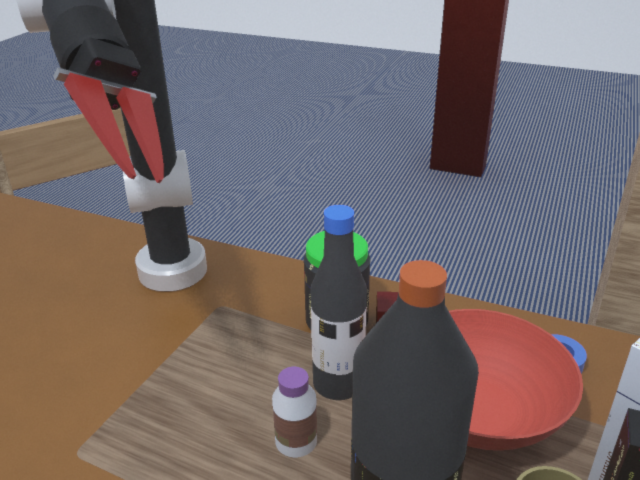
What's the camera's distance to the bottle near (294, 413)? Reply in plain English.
Roughly 640mm.
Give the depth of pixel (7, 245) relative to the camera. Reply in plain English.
It's 1024mm away.
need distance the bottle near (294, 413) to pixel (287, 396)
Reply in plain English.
Around 19mm, point to point.
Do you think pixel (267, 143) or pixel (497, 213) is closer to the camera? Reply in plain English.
Pixel (497, 213).
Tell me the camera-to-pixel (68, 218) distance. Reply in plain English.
Depth: 1092mm.
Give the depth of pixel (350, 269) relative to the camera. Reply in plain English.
Its depth is about 661mm.
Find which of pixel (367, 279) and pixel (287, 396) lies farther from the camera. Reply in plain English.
Pixel (367, 279) is further.
